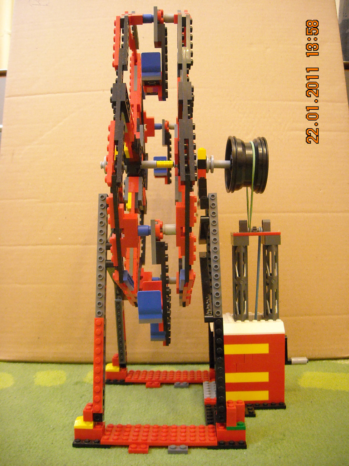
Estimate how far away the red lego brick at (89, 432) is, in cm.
40.5
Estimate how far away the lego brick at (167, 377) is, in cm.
55.0
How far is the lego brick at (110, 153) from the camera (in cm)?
34.3
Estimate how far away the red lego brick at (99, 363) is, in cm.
40.8
